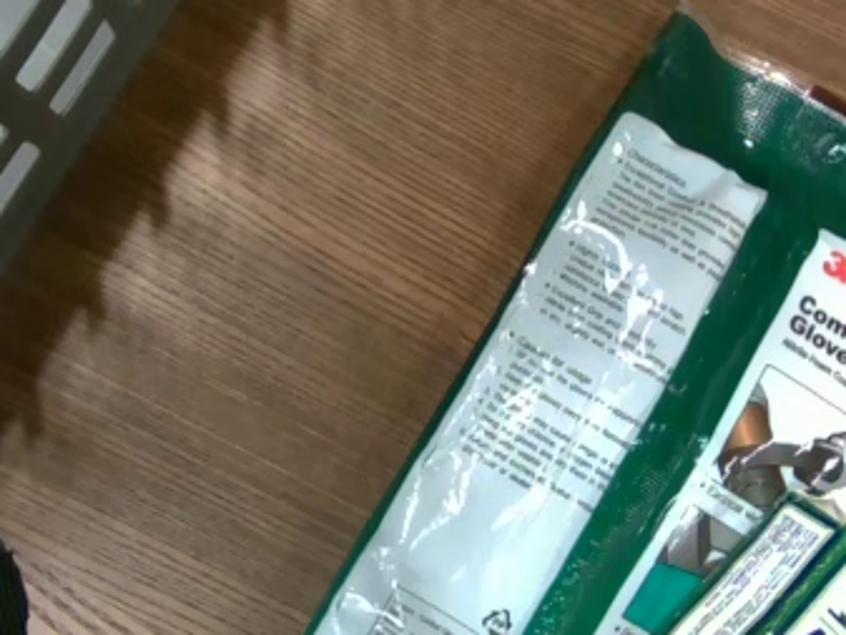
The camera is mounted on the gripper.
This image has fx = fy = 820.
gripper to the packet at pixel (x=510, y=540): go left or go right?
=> right
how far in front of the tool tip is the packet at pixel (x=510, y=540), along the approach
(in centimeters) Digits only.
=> 10.6
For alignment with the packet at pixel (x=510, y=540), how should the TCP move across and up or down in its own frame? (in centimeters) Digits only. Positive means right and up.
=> (1.8, -9.3)
